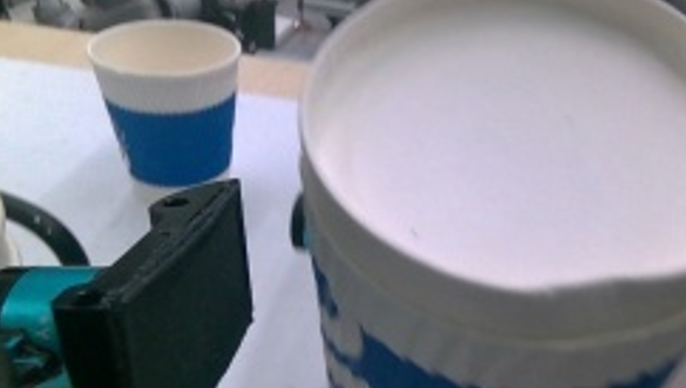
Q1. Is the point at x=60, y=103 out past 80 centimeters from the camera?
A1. no

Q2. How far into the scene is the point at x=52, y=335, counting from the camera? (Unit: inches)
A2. 3.3 inches.

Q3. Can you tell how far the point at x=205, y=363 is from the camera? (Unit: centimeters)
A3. About 9.3 centimeters from the camera.

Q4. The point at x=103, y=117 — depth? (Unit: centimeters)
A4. It's roughly 47.1 centimeters from the lens.

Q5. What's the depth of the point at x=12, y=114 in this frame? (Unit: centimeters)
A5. That's 46.9 centimeters.

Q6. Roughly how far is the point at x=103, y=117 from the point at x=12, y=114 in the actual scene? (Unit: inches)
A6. Straight line: 2.4 inches.

